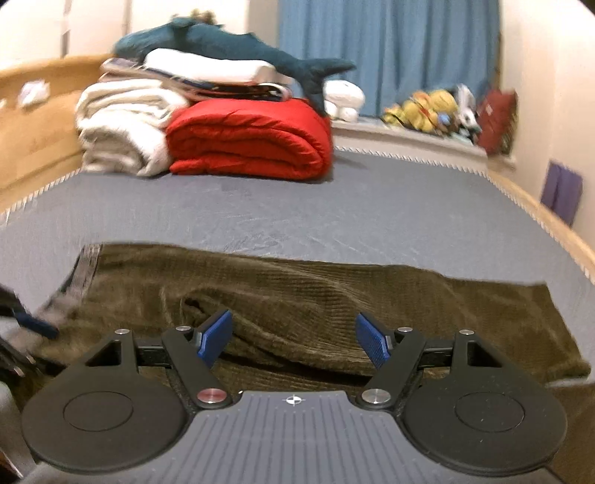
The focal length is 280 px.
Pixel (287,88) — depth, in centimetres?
approx. 90.1 centimetres
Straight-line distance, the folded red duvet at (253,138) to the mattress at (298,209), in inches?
approx. 12.2 inches
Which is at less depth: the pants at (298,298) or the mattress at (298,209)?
the pants
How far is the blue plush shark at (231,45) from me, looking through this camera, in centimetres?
approx. 87.7 centimetres
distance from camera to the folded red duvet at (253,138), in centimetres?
approx. 83.0 centimetres
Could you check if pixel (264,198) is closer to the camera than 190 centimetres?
yes
